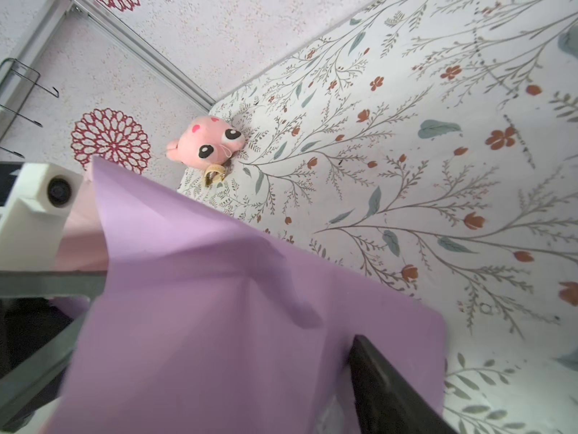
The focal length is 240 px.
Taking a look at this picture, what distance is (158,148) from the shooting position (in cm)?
64.0

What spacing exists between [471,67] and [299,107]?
20.8 centimetres

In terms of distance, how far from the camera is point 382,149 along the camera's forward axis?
24.8cm

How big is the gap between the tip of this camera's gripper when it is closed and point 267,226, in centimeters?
23.0

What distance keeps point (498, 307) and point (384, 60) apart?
257mm

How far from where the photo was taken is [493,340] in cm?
15.4

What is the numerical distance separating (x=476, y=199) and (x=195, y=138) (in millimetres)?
389

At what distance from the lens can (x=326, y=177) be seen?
284 mm

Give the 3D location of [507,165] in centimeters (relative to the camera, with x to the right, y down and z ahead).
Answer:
(14.8, -3.3, 18.0)

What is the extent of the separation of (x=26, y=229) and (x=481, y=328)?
0.950 feet

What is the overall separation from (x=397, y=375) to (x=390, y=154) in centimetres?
20.3

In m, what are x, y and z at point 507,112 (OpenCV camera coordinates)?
(0.158, -0.072, 0.191)

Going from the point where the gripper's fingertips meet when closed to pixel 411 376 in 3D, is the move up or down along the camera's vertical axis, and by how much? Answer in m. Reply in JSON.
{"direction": "down", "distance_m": 0.026}

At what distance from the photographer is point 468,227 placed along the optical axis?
18.1 cm

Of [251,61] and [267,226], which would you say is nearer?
[267,226]

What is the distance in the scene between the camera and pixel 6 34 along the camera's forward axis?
41.5 centimetres

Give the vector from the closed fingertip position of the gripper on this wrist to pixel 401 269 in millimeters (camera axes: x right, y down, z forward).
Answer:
(96, -10, 104)

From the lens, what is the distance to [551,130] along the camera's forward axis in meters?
0.172

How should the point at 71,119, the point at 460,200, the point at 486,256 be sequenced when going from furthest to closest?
the point at 71,119 > the point at 460,200 > the point at 486,256

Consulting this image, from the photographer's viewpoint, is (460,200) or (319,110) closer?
(460,200)

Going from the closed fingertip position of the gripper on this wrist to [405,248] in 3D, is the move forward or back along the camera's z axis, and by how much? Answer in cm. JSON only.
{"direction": "forward", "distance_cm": 10.7}

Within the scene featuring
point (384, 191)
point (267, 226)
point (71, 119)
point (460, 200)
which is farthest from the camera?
point (71, 119)

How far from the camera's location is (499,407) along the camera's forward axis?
5.66 inches

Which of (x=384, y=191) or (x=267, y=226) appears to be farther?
(x=267, y=226)

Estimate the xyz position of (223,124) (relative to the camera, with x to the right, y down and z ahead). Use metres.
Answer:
(-0.123, -0.159, 0.432)

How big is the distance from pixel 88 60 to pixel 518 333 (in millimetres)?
807

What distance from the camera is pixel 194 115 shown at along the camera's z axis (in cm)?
70.6
